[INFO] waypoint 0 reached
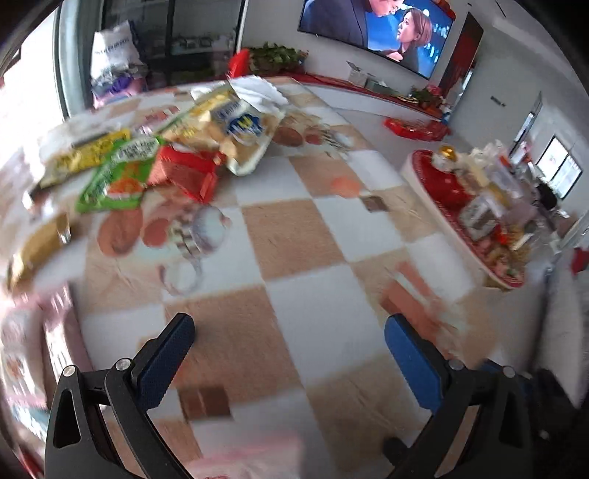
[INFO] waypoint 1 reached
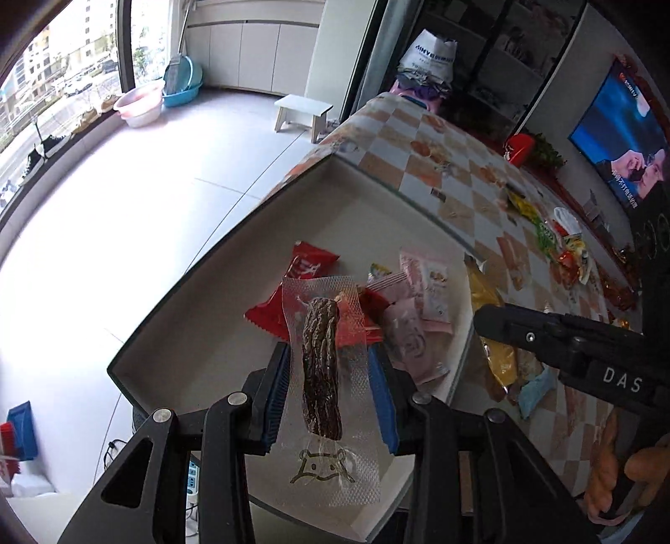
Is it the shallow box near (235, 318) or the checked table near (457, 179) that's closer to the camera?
shallow box
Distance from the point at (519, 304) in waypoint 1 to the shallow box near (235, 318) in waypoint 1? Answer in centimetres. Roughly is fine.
34
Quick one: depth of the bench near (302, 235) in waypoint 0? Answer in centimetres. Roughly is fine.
17
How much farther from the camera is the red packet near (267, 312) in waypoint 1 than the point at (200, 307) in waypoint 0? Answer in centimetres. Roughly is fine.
5
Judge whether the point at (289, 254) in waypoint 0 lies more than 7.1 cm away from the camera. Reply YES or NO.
YES
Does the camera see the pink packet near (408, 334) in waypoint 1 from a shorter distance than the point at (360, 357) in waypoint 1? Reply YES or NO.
NO
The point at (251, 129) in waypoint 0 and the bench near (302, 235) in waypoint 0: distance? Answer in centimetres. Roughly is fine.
11
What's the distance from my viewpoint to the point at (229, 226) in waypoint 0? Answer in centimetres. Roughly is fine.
16
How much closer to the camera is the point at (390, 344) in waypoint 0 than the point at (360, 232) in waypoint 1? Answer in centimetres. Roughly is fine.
15
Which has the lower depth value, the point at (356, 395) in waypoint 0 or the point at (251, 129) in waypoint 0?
point at (356, 395) in waypoint 0
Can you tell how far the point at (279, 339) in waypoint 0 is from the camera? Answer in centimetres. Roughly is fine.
12
